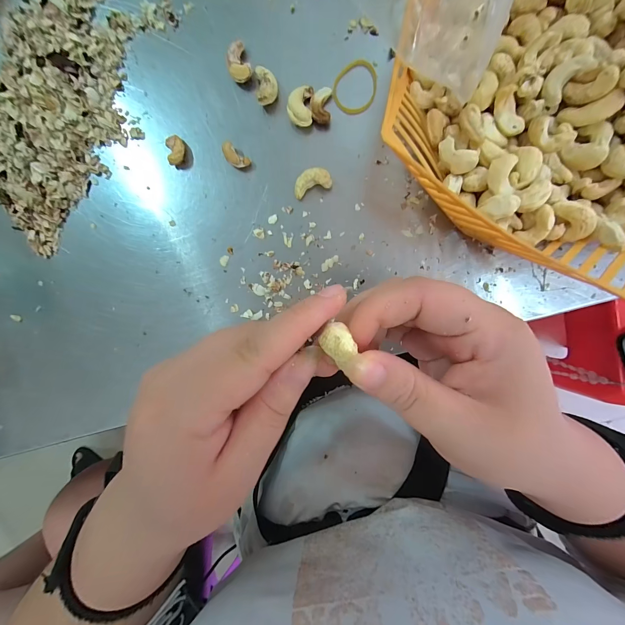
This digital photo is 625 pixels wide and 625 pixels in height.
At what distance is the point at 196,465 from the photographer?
3.85 inches

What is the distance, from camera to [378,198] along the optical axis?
0.208 meters

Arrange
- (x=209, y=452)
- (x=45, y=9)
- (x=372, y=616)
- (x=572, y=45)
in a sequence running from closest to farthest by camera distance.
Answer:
(x=209, y=452), (x=372, y=616), (x=572, y=45), (x=45, y=9)

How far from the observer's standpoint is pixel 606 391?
433 mm

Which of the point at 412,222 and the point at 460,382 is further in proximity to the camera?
the point at 412,222

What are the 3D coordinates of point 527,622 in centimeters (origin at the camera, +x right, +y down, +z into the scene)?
(8.7, 12.6, 11.6)

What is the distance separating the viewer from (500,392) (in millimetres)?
103

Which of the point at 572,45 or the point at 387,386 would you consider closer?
the point at 387,386

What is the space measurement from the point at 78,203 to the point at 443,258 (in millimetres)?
291

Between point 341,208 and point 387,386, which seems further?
point 341,208

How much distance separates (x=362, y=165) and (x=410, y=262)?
79 millimetres

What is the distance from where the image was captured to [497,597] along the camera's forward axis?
0.416ft

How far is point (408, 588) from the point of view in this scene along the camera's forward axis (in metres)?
0.138

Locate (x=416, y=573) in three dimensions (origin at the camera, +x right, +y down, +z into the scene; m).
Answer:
(0.053, 0.132, 0.144)

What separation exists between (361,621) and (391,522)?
0.055 metres

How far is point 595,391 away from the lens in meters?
0.448

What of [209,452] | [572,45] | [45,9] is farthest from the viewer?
[45,9]

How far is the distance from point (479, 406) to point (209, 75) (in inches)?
10.85

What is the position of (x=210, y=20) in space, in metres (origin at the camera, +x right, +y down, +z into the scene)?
(-0.074, -0.213, 0.208)

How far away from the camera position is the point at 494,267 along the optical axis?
20.4cm

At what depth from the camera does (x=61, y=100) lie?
0.215 m

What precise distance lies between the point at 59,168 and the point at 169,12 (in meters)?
0.142

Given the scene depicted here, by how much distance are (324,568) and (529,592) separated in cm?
9.7
